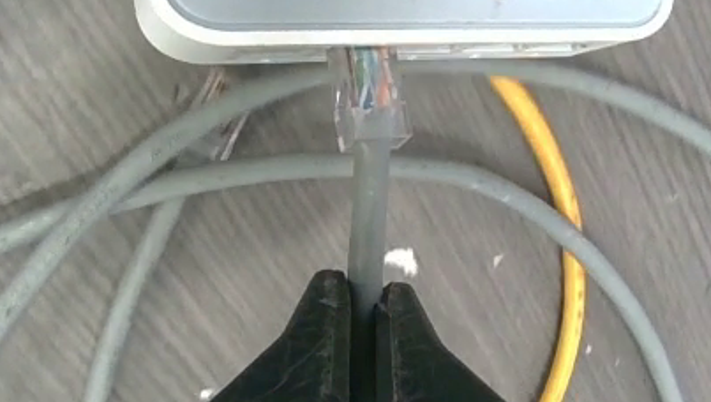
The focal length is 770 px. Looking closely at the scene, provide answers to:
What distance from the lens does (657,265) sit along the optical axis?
225mm

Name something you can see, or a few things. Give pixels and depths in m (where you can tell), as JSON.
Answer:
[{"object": "grey cable", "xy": [362, 223]}, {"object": "plug", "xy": [369, 99], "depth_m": 0.133}, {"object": "port", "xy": [369, 52], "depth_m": 0.135}]

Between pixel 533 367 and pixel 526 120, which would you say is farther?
pixel 533 367

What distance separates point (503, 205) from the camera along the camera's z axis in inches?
8.19

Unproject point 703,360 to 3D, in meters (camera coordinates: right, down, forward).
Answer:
(0.112, 0.051, 0.239)

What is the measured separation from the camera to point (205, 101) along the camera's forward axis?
182 mm

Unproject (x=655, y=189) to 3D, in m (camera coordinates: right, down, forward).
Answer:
(0.087, -0.003, 0.217)

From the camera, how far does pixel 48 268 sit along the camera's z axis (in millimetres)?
184

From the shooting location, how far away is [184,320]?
19.7 centimetres

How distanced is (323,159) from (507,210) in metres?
0.054

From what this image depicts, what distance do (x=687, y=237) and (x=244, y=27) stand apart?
0.158m

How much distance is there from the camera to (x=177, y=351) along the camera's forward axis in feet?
0.652

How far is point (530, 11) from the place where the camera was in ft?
0.456

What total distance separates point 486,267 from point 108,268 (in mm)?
100

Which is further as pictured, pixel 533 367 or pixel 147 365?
pixel 533 367

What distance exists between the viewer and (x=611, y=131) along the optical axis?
0.683ft

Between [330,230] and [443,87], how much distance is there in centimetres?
4.7

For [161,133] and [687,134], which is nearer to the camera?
[161,133]
